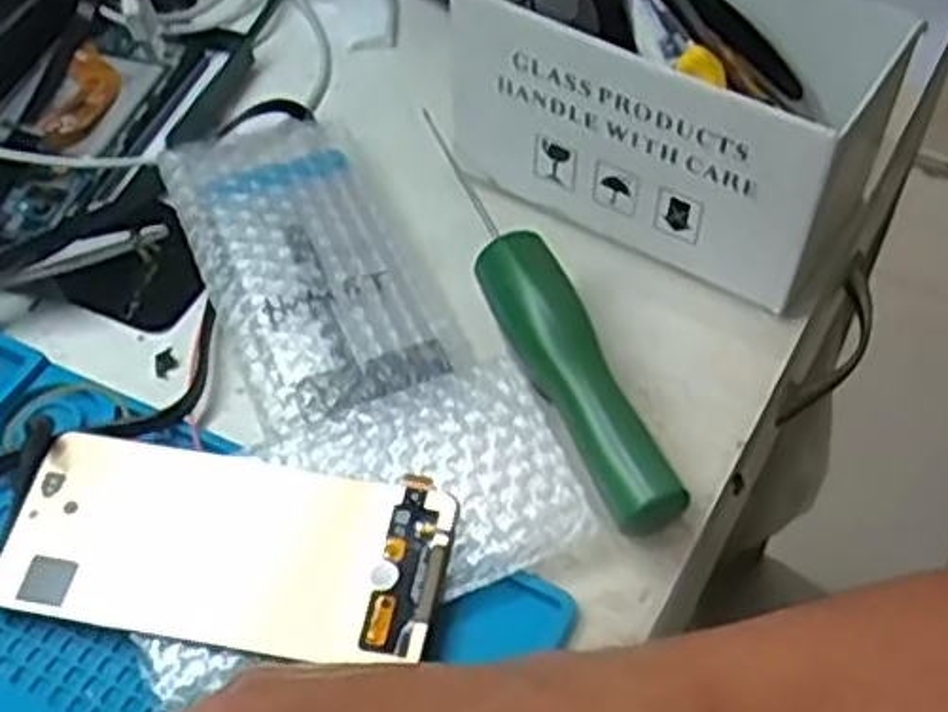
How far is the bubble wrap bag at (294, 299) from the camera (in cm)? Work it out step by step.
Opposite edges: (257, 130), (370, 402)
Real span ≈ 13.0 cm
Span in pixels = √((370 − 257)² + (402 − 130)²) = 295 px
Focal length ≈ 1100 px
Depth = focal length × real span / span in pixels = 1100 × 13.0 / 295 = 48.5 cm
